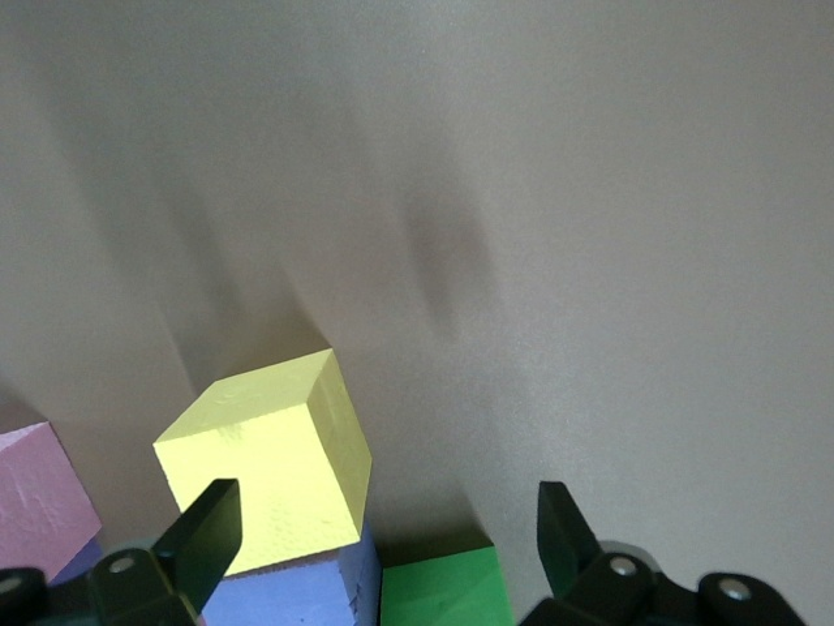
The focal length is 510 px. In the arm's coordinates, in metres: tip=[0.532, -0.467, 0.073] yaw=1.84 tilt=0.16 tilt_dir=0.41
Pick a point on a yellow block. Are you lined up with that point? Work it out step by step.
Yellow block: at (276, 429)
Going straight down, the gripper lands at: (395, 409)
Gap right in the picture ~ -0.040 m
Gap up in the picture ~ 0.020 m (measured in the arm's xy plane; from this camera angle, the point appears below the landing spot)
Picture right, in the arm's axes = (cos(yaw), sin(yaw)) = (cos(1.84), sin(1.84)) = (-0.266, 0.964)
Picture up, in the arm's axes = (-sin(yaw), cos(yaw)) = (-0.964, -0.266)
Move = gap right * picture right + gap up * picture up = -0.040 * (-0.266, 0.964) + 0.020 * (-0.964, -0.266) = (-0.009, -0.044) m
New position = tip + move = (0.532, -0.467) + (-0.009, -0.044) = (0.523, -0.511) m
Distance to move = sqrt((-0.009)**2 + (-0.044)**2) = 0.045 m
Lined up (within 0.02 m)? 0.045 >= 0.02, so no
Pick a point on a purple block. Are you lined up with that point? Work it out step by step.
Purple block: at (331, 587)
Going straight down, the gripper lands at: (395, 409)
Gap right in the picture ~ -0.024 m
Gap up in the picture ~ -0.046 m
Picture right, in the arm's axes = (cos(yaw), sin(yaw)) = (cos(1.84), sin(1.84)) = (-0.266, 0.964)
Picture up, in the arm's axes = (-sin(yaw), cos(yaw)) = (-0.964, -0.266)
Move = gap right * picture right + gap up * picture up = -0.024 * (-0.266, 0.964) + (-0.046) * (-0.964, -0.266) = (0.051, -0.011) m
New position = tip + move = (0.532, -0.467) + (0.051, -0.011) = (0.583, -0.478) m
Distance to move = sqrt(0.051**2 + (-0.011)**2) = 0.052 m
Lined up (within 0.02 m)? 0.052 >= 0.02, so no
